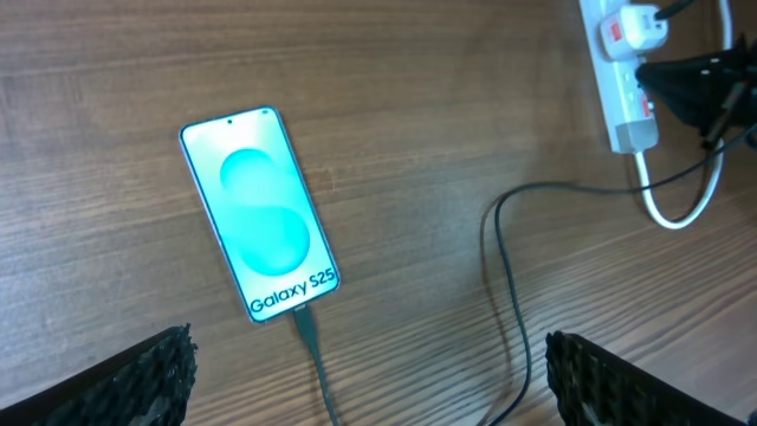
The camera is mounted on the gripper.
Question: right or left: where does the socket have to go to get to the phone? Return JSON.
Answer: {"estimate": "left"}

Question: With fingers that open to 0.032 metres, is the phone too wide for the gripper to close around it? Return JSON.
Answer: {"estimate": true}

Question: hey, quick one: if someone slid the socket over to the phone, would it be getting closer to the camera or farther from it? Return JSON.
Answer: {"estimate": "closer"}

